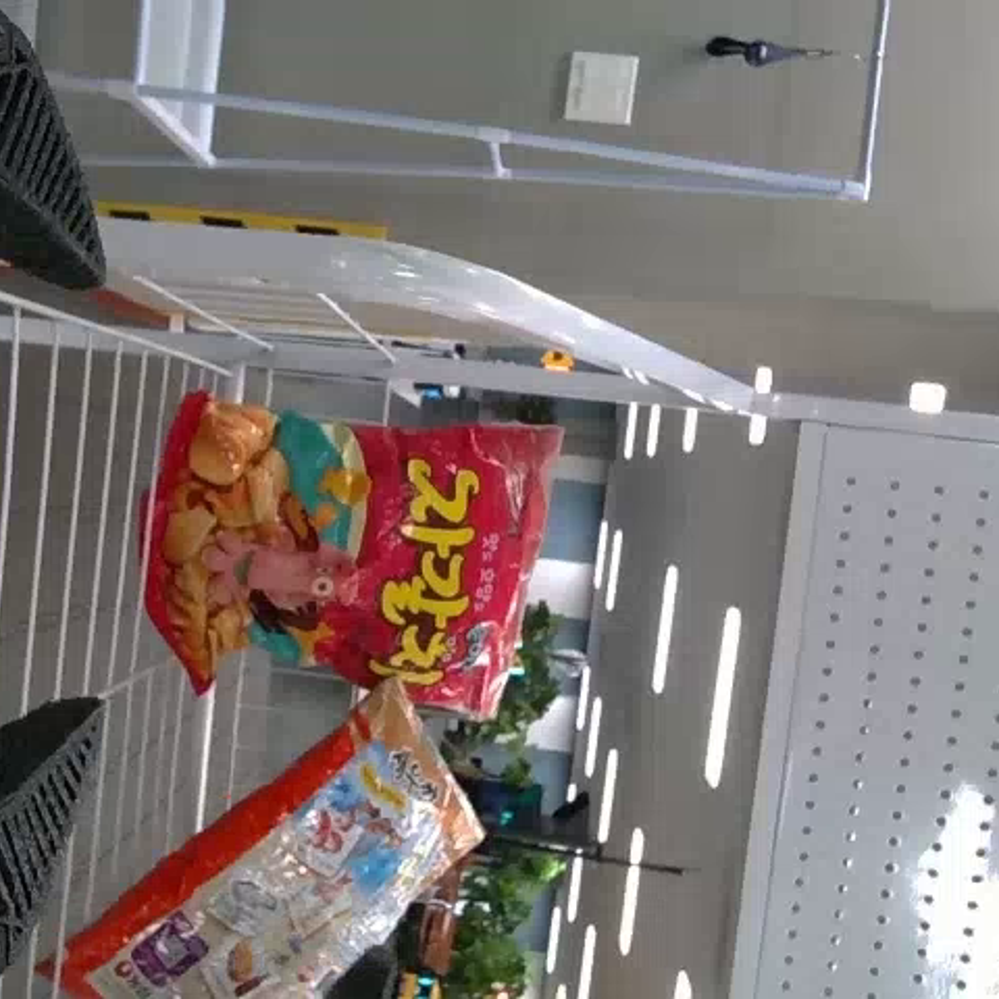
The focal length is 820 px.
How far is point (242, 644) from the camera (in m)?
0.440
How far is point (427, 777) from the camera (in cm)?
46.5
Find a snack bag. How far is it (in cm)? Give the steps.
Pixel: (369, 552)
Edge pixels: (152, 538), (529, 575)
Apparent size = √((529 - 152)² + (575 - 538)²) = 379 px
Actual size ≈ 20.5 cm
Distance from the camera = focal length × actual size / apparent size = 820 × 20.5 / 379 = 44.4 cm
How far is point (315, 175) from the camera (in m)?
1.534
